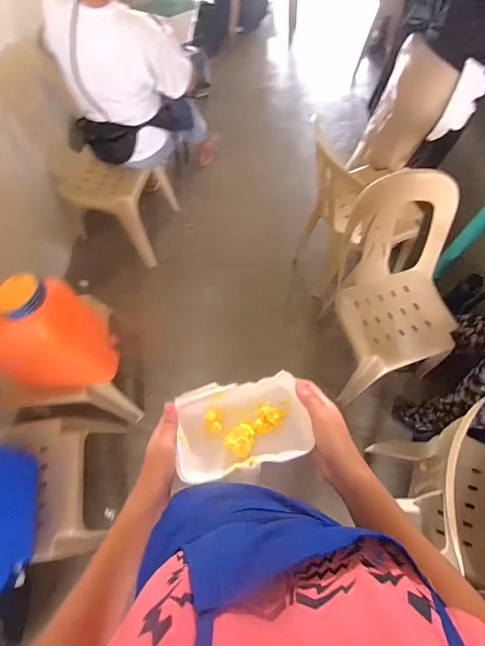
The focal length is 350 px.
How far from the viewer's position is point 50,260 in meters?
1.66

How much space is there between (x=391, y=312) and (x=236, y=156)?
3.931ft

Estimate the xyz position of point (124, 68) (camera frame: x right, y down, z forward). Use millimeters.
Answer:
(-399, -865, 1202)

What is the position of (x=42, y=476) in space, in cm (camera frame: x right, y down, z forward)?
(-57.7, 44.3, 101.9)

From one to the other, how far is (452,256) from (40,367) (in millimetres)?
1624

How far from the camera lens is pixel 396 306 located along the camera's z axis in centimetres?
129.1

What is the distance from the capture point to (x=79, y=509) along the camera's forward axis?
98.4 centimetres

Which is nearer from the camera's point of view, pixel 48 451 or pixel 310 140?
pixel 48 451

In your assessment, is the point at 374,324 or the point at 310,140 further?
the point at 310,140

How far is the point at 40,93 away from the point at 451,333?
5.882 feet

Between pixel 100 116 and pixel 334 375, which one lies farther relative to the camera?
pixel 334 375

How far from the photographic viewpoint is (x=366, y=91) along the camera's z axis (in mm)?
2291

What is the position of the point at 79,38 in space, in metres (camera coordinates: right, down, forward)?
(-0.505, -0.880, 1.095)

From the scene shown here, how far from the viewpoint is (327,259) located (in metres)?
1.58

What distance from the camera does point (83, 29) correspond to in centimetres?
108.4

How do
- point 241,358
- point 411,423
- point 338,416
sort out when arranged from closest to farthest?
point 338,416
point 411,423
point 241,358

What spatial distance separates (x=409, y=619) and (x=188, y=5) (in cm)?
201.4

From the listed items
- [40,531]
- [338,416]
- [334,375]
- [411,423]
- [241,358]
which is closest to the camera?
[338,416]

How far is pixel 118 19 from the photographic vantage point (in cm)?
109.8

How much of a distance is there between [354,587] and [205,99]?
2.32 meters

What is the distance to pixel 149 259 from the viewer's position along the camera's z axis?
161.9cm

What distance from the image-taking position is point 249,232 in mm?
1891

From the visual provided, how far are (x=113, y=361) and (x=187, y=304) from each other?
808mm
